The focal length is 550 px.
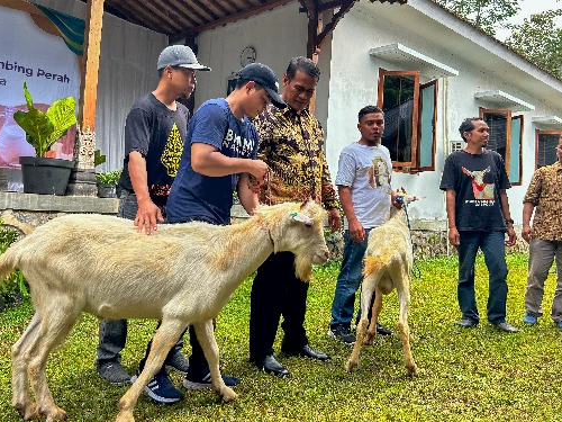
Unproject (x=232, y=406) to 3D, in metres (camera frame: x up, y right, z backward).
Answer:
(-1.10, -0.27, -3.07)

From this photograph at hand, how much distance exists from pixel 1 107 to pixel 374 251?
25.4 ft

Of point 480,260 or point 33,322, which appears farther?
point 480,260

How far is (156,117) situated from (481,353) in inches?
122

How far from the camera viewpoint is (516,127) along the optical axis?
48.7ft

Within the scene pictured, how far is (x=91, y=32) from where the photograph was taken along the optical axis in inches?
286

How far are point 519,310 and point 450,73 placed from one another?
6.36 metres

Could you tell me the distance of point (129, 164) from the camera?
10.3 feet

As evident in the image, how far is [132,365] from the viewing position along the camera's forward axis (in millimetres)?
3781

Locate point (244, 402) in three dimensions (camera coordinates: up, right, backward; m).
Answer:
(-1.10, -0.21, -3.15)

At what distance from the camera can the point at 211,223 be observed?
3.18 m

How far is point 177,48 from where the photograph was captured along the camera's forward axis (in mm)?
3294

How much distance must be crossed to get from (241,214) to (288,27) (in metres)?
3.71

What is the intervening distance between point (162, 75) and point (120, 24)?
27.8 feet

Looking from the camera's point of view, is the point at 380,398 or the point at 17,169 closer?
the point at 380,398

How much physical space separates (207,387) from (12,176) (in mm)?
7682

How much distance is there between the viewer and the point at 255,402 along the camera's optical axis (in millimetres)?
3157

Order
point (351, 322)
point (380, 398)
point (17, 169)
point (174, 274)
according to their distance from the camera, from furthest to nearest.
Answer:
point (17, 169) → point (351, 322) → point (380, 398) → point (174, 274)

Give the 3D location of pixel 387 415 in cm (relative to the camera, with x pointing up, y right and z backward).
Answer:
(-112, 58, -305)

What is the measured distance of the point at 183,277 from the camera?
281 centimetres

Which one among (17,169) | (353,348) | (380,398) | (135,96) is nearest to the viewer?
(380,398)

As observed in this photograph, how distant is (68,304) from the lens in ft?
8.99

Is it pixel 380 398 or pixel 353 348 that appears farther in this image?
pixel 353 348
